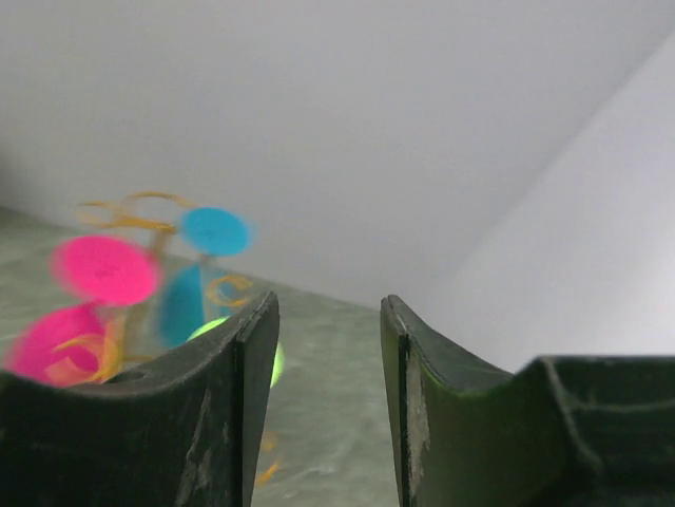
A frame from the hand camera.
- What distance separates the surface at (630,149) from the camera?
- 0.607 m or so.
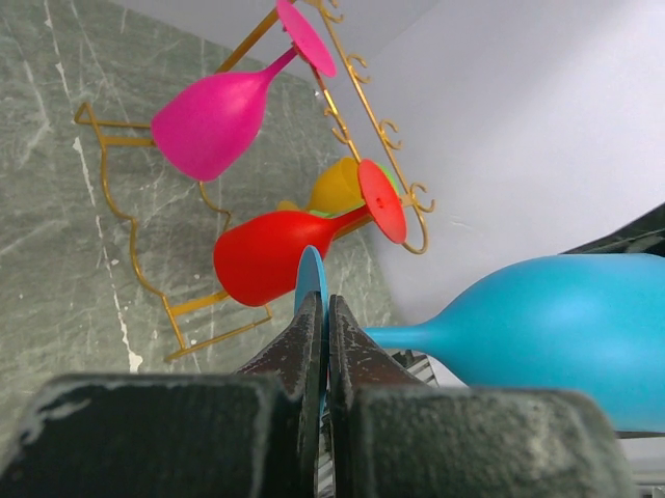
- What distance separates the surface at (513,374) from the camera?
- 0.165 m or so.
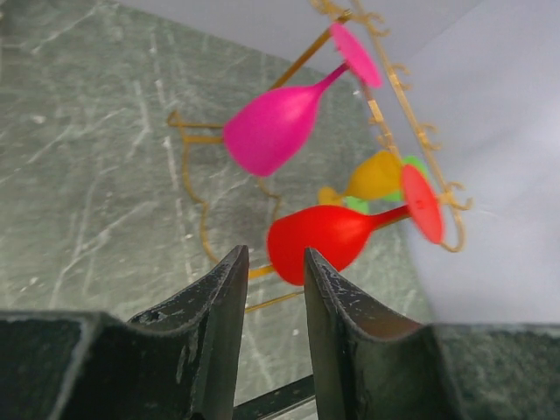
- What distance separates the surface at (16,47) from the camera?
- 0.477 m or so.
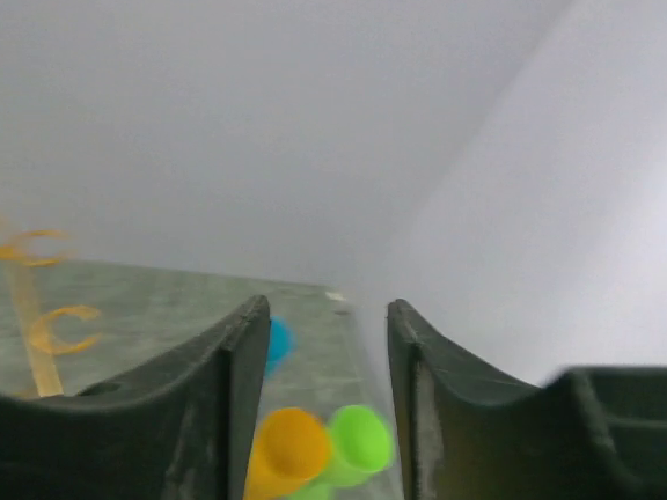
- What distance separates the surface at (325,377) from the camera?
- 0.794 m or so.
